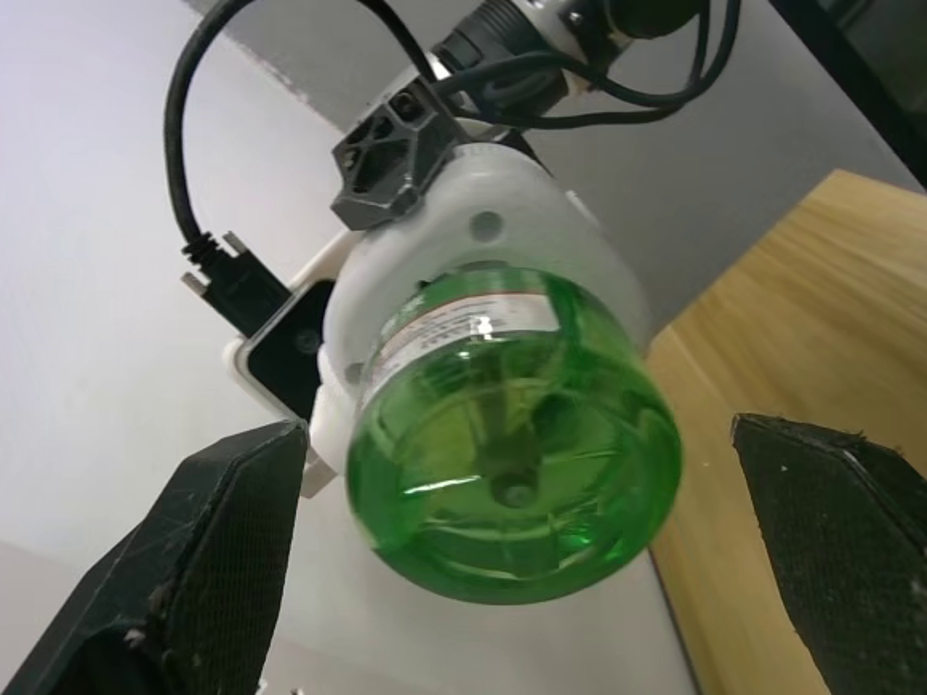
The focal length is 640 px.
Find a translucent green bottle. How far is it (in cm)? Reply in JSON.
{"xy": [517, 457], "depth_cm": 10.0}
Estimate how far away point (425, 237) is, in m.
0.118
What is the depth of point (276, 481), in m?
0.088
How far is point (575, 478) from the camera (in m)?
0.103
